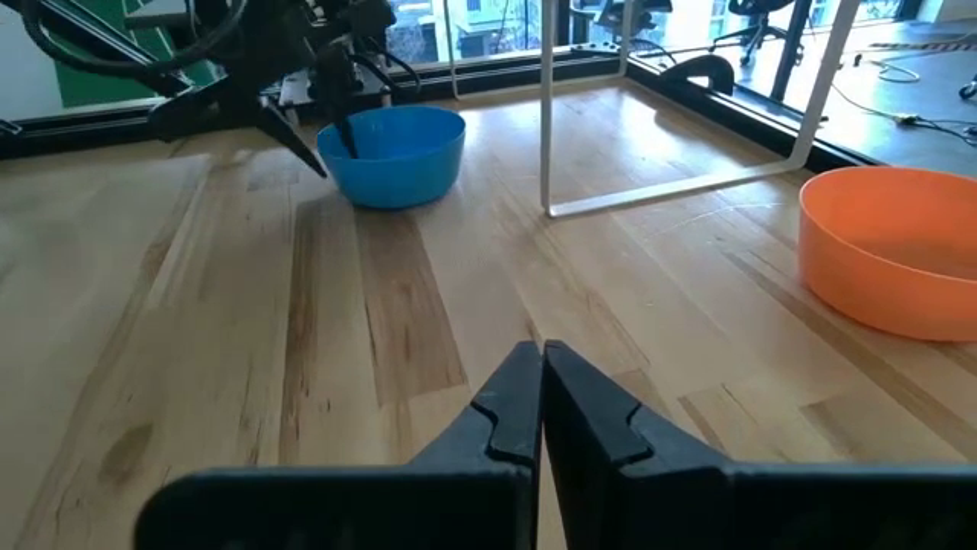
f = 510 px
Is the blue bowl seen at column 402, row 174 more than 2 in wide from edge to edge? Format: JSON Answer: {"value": true}
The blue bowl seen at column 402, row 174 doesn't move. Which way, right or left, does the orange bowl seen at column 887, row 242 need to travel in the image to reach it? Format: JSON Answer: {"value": "left"}
